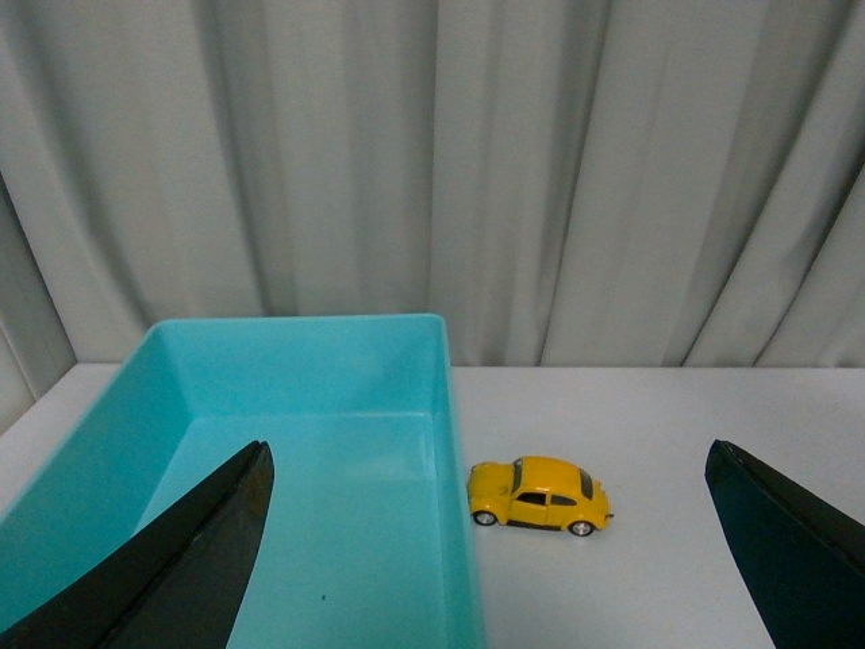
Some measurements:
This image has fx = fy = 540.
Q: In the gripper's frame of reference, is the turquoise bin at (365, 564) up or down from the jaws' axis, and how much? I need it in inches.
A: down: 9.8 in
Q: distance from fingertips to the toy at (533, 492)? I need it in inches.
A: 11.8 in
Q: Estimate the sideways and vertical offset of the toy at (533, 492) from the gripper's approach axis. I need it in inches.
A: right: 2.5 in; down: 8.6 in
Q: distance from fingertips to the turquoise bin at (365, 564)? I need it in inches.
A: 11.9 in
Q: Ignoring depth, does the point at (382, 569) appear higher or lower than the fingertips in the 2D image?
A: lower
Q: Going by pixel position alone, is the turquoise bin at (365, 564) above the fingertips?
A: no
